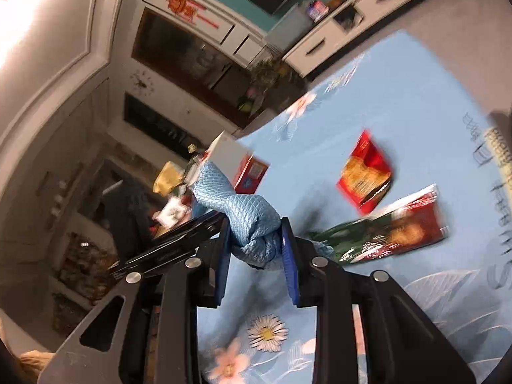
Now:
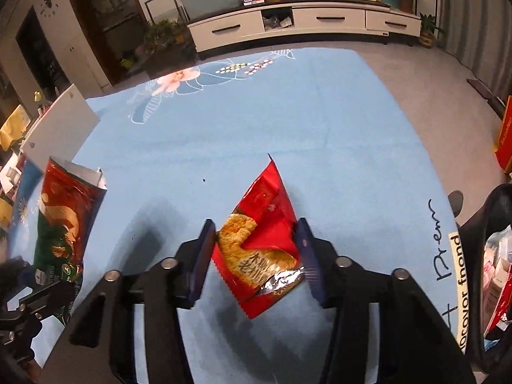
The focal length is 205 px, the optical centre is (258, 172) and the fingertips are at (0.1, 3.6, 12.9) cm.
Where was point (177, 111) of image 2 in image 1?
[311, 124]
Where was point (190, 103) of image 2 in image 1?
[317, 115]
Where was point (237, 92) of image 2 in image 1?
[345, 96]
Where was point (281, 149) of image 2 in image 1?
[377, 120]
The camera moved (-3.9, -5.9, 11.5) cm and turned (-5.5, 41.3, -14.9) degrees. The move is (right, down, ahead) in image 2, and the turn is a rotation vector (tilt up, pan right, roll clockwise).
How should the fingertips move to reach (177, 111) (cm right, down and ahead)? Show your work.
Same point in image 1: (311, 124)
Lens distortion: too large to triangulate
Estimated depth ≈ 27.2 cm
Right of the camera ≈ -11.9 cm
Down from the camera ≈ -8.8 cm
From the fingertips = (right, down, depth) - fingertips = (-11.9, -8.8, 27.2) - (0.1, 3.6, 12.9) = (-12.0, -12.4, 14.3) cm
Between the fingers? no
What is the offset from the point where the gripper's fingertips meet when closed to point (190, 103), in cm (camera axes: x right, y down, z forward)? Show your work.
Same point in image 1: (317, 115)
Lens distortion: too large to triangulate
Estimated depth ≈ 27.8 cm
Right of the camera ≈ -10.1 cm
Down from the camera ≈ -10.2 cm
From the fingertips = (right, down, depth) - fingertips = (-10.1, -10.2, 27.8) - (0.1, 3.6, 12.9) = (-10.2, -13.8, 14.9) cm
Between the fingers? no
